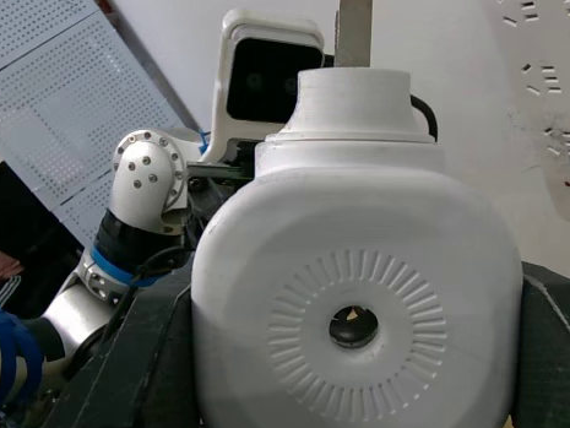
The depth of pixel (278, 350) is 3.1 inches.
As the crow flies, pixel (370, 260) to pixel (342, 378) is 0.8 inches.
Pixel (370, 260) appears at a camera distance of 3.1 inches.
